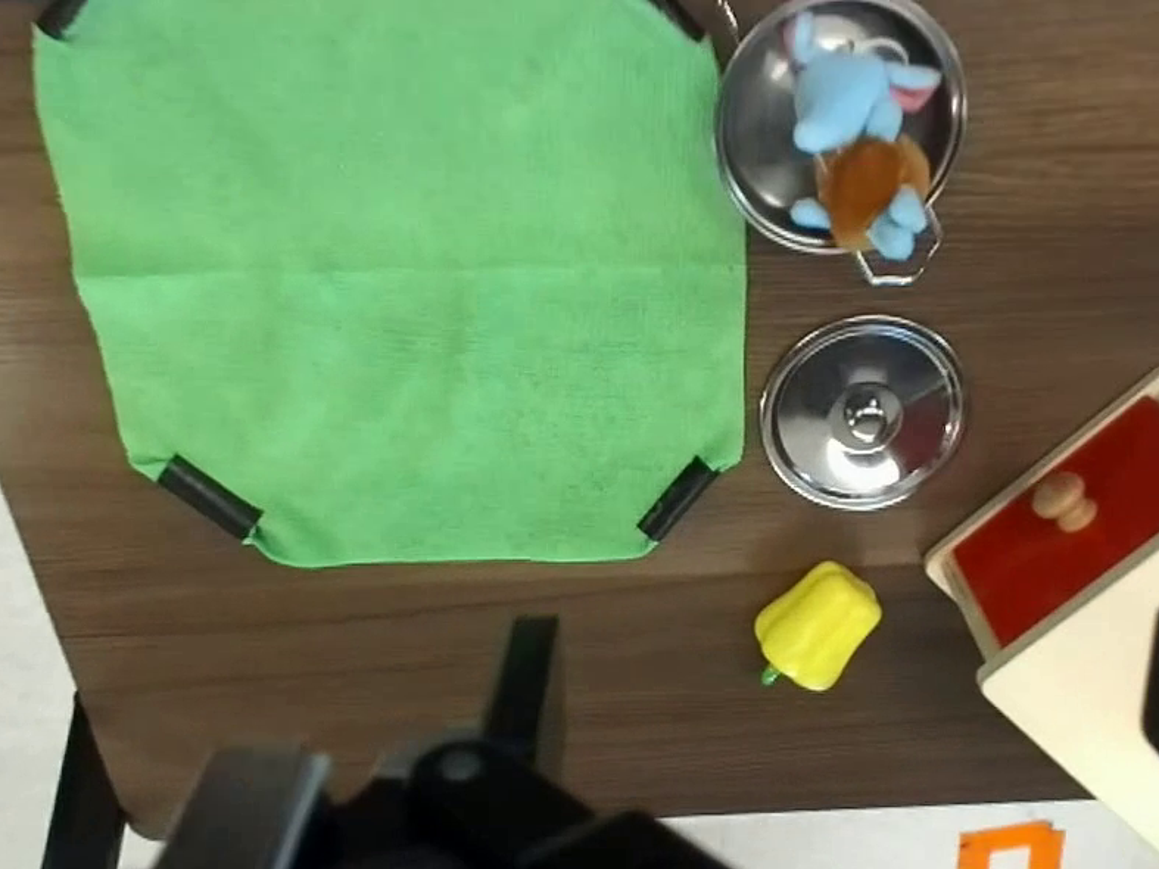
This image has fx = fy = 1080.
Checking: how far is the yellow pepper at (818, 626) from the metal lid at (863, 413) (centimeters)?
10.5
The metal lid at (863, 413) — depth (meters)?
0.508
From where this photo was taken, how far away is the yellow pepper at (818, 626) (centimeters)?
52.3
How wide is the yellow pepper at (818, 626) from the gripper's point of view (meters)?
0.050
